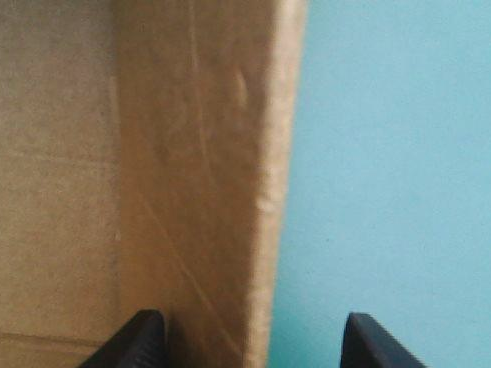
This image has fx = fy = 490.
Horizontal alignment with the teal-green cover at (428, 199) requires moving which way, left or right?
right
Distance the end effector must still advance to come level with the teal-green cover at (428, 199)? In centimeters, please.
roughly 11.0 centimeters
